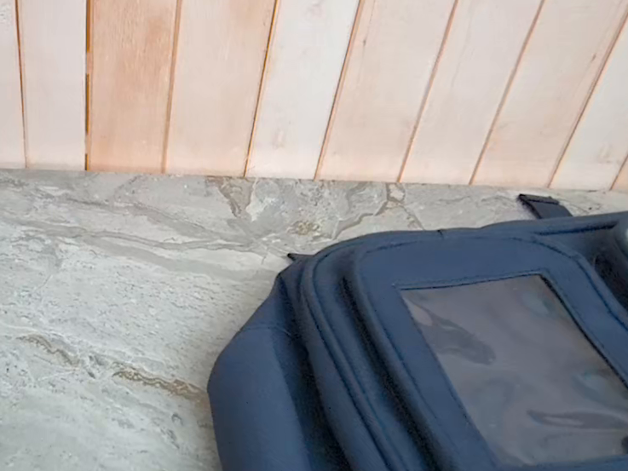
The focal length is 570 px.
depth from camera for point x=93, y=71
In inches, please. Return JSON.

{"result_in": 17}

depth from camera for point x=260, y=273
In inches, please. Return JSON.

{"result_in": 14}

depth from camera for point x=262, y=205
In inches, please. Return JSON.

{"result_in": 17}

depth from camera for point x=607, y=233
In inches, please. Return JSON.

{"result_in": 14}

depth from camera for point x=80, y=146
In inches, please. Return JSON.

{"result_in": 18}

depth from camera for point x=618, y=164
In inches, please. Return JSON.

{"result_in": 25}

